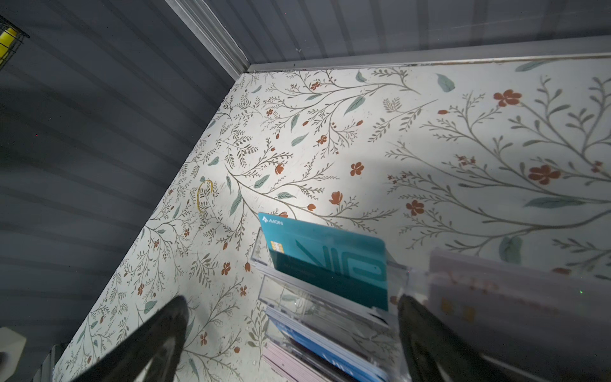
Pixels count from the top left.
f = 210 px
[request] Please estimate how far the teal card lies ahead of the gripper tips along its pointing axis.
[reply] approximately 3.4 centimetres
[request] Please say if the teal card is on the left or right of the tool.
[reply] right
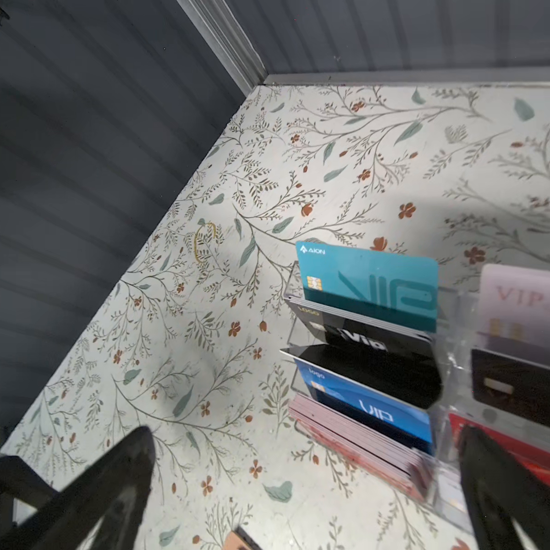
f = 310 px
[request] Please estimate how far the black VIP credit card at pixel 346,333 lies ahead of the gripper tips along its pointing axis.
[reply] approximately 8.7 centimetres
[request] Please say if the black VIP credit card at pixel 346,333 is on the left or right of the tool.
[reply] right
